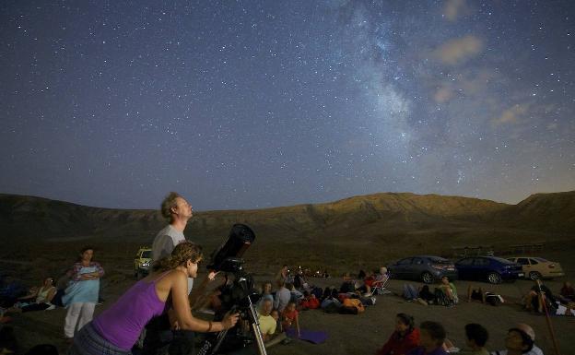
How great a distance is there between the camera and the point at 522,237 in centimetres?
5075

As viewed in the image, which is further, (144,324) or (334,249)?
(334,249)

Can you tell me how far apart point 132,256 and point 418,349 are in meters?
40.4

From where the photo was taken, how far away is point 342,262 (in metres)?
32.2

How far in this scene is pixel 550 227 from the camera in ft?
221

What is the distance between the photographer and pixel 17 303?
9.56 meters

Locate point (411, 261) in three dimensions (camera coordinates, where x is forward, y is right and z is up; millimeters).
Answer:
(16703, 6331, -4284)

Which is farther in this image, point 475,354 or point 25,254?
point 25,254

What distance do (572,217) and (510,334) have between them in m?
86.2

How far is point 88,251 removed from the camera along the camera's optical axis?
5.70 meters

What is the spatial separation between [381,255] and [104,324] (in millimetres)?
42768

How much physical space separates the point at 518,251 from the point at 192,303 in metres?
40.2

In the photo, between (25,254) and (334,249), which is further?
(334,249)

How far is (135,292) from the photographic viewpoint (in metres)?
2.36

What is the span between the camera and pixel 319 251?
48.7 meters

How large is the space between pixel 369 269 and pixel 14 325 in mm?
21304

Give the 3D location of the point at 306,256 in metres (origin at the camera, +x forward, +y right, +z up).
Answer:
(39.28, 2.27, -9.52)

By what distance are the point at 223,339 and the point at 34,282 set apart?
19.8 m

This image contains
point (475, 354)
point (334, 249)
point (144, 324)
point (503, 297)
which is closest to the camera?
point (144, 324)

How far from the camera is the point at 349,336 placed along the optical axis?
7.63 metres

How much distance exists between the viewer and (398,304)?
11.3 m

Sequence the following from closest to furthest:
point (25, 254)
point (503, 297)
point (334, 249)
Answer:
point (503, 297) → point (25, 254) → point (334, 249)

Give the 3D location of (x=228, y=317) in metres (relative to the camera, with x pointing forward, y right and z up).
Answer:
(2.65, -0.48, -1.14)
